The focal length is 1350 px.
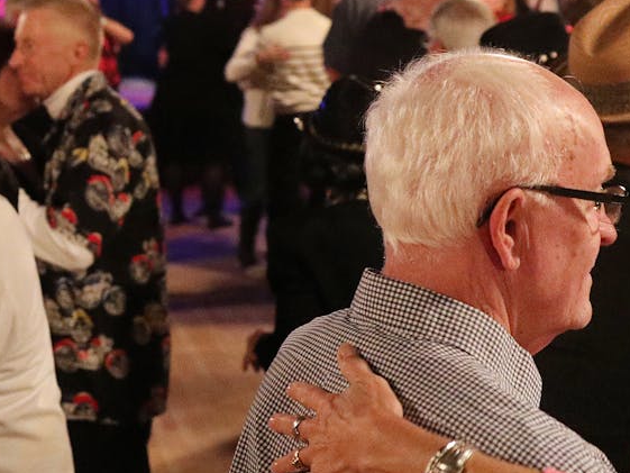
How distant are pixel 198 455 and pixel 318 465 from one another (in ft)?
11.9

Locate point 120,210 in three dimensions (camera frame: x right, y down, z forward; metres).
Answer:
(-0.43, -0.06, 2.98)

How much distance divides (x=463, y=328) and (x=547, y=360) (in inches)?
30.8

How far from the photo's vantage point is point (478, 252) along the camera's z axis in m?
1.10

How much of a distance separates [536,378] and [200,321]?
517 cm

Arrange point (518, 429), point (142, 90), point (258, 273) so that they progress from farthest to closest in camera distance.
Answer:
point (142, 90) → point (258, 273) → point (518, 429)

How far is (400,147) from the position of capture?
43.7 inches

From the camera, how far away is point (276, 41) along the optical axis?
22.2ft

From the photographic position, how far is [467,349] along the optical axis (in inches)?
42.9

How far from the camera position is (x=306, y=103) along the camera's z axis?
6652 mm

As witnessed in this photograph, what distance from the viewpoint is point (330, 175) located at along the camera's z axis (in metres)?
2.92

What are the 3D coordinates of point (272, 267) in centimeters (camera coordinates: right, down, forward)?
(-8, 6, 266)

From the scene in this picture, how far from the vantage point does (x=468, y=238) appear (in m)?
1.10

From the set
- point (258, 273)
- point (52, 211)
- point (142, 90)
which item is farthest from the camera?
point (142, 90)

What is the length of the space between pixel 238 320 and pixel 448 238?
5.23 metres

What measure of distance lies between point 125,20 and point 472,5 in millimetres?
12131

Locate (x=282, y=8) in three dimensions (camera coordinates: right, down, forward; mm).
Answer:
(-174, -1220, 7194)

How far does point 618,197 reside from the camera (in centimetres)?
115

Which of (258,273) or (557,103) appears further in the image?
(258,273)

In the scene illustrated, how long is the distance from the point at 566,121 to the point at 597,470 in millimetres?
278

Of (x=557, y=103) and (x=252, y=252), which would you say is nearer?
(x=557, y=103)

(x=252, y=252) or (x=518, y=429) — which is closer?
(x=518, y=429)

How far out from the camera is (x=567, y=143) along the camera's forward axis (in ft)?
3.61
